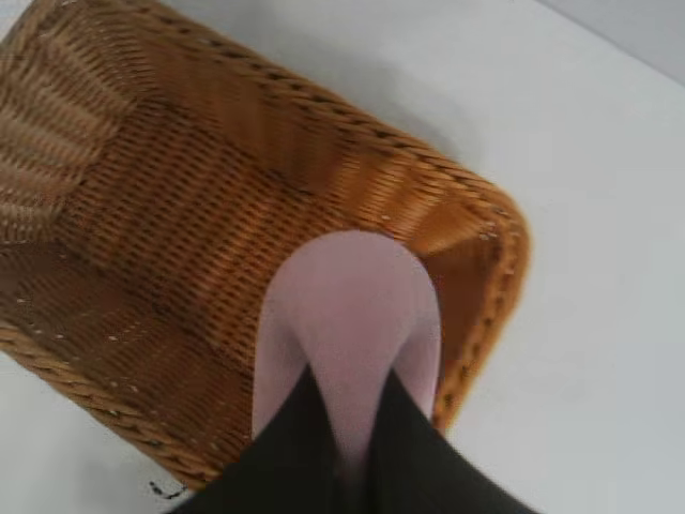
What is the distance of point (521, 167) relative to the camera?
33.6cm

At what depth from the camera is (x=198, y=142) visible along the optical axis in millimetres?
336

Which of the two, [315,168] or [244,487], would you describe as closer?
[244,487]

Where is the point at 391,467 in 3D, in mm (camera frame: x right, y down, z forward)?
(6, 30, 75)

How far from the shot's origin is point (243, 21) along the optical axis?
34.7 centimetres

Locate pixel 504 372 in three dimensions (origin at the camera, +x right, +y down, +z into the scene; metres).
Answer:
(0.092, 0.073, 0.319)

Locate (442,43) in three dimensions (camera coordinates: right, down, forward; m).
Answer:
(0.060, -0.126, 0.345)

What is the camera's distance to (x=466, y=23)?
347mm

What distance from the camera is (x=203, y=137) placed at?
337 millimetres

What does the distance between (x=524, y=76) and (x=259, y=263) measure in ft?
0.657

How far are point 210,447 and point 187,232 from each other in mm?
136

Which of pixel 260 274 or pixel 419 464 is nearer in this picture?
pixel 419 464

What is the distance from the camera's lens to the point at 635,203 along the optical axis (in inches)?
13.07

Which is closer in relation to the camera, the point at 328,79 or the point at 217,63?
the point at 217,63

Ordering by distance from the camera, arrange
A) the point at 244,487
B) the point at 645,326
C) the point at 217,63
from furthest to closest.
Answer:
the point at 645,326, the point at 217,63, the point at 244,487

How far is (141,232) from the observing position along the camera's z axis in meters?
0.331

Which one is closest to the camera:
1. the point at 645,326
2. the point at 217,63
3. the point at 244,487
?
the point at 244,487

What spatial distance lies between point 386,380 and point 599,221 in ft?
0.900

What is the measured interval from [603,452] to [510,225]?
0.154 meters

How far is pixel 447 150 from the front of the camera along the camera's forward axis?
0.337 meters

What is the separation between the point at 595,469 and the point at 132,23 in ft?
1.113

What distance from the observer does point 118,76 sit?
0.312m

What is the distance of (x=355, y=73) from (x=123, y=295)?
19.3 centimetres
